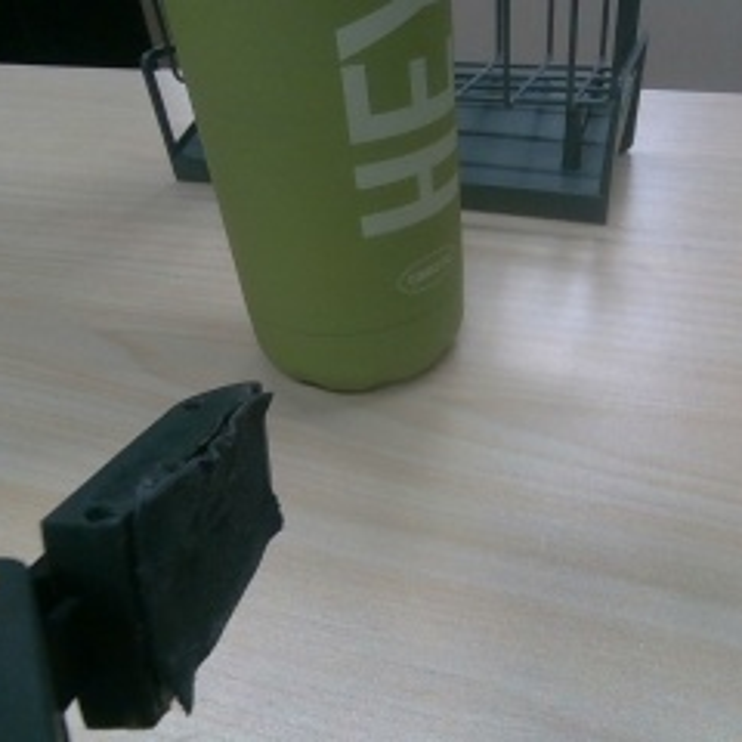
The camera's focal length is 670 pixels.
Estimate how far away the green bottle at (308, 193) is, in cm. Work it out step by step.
Physical span ≈ 6.6 cm
Edge pixels: (218, 198), (458, 186)
Span in pixels = √((458 - 218)² + (198 - 186)²) = 240 px
Distance from the camera = focal length × physical span / span in pixels = 670 × 6.6 / 240 = 18.4 cm
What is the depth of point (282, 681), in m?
0.14
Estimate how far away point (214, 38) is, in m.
0.15
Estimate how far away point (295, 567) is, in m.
0.16
